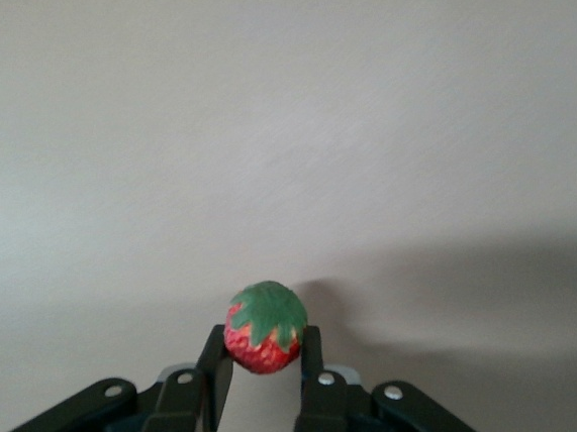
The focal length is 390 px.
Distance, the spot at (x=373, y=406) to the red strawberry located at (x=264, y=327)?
1.7 inches
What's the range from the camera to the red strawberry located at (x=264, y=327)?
5.4 inches
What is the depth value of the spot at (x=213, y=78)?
7.5 inches
